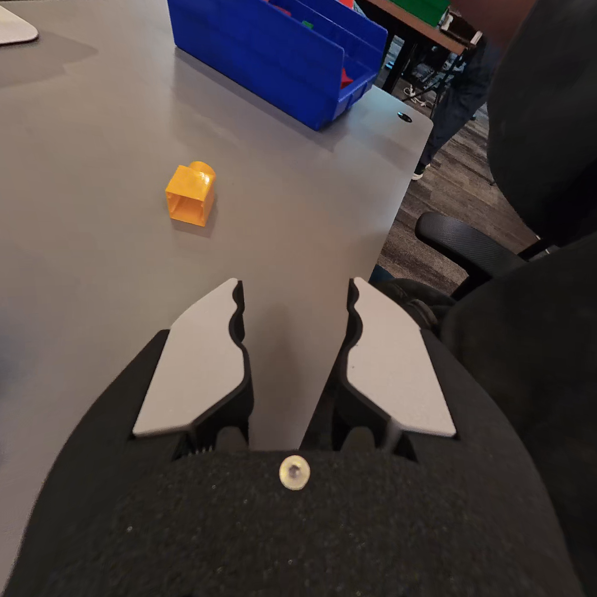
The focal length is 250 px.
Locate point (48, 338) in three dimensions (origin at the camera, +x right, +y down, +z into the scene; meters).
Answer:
(-0.161, 0.026, 0.161)

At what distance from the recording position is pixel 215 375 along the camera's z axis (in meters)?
0.074

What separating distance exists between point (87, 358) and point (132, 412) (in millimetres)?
136

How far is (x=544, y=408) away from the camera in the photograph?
7.25 inches

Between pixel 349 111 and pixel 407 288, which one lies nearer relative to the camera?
pixel 407 288

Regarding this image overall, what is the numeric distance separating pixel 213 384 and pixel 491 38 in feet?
1.332

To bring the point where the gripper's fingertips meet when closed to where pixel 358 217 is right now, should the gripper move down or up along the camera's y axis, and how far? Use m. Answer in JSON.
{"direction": "up", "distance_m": 0.093}

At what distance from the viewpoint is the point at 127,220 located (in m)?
0.220

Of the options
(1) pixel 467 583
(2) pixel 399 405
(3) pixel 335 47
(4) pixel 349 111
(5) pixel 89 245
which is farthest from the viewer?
(4) pixel 349 111

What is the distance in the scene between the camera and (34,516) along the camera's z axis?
0.047 meters

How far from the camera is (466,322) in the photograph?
0.284m

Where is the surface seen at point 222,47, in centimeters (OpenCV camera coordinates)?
(-11.0, -36.4, 36.3)

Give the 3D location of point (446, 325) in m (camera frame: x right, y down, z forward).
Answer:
(0.179, 0.033, 0.303)

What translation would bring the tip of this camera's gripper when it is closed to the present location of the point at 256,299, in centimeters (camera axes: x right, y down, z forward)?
(-3.6, 1.1, 7.5)

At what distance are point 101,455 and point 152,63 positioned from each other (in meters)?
0.498

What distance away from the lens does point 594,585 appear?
0.130 m

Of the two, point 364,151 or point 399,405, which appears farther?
point 364,151

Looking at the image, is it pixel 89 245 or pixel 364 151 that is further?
pixel 364 151

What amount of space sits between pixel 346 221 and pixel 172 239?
0.640 ft

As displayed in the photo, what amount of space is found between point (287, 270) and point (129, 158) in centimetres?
19.9

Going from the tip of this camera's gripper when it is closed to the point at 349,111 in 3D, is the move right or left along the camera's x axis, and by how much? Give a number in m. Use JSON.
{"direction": "right", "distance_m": 0.094}

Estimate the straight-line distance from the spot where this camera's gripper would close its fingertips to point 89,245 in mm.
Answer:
177

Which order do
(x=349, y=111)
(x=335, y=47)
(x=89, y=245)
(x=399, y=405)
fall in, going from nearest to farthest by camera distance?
(x=399, y=405), (x=89, y=245), (x=335, y=47), (x=349, y=111)

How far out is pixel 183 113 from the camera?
317 millimetres

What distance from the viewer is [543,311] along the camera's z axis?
0.685 feet

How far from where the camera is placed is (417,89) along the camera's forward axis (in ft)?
9.245

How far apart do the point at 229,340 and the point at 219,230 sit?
0.185m
